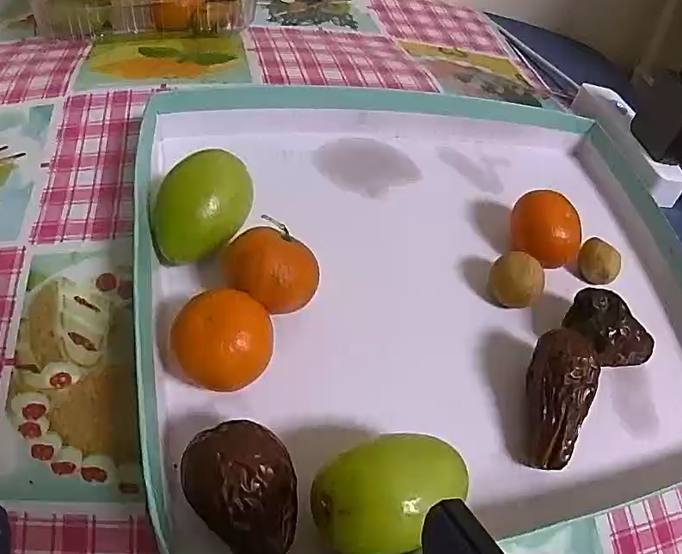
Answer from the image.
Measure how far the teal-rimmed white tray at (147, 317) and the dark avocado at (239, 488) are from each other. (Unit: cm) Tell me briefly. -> Looks like 7.3cm.
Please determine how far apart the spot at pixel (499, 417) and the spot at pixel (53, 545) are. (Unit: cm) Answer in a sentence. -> It's about 17.4cm.
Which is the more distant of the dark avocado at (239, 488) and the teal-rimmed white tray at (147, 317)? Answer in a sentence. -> The teal-rimmed white tray is further.
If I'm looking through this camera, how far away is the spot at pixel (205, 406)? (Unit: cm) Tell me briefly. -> Approximately 17.9cm.
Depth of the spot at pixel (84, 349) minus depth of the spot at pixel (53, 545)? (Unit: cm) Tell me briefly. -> About 5.0cm.
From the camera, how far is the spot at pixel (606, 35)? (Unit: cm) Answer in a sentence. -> I'd say 57.2cm.
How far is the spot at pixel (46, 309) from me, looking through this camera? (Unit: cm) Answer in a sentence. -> That's 19.4cm.
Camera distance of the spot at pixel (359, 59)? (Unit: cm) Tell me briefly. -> Close to 36.4cm.
